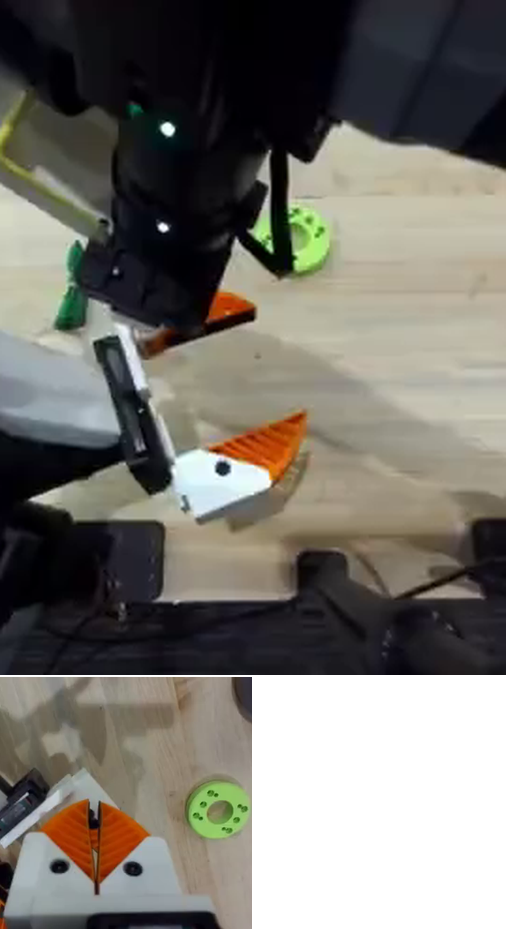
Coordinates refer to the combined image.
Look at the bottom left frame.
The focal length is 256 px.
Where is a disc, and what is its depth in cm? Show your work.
Location: (218, 809)
Opposite edges: (186, 809), (249, 809)
Apparent span = 249 − 186 = 63 px
Physical span ≈ 9.2 cm
Distance from the camera = focal length × physical span / apparent span = 256 × 9.2 / 63 = 37.4 cm
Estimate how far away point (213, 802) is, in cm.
36.8
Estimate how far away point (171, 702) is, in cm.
34.4
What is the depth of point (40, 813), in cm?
19.0
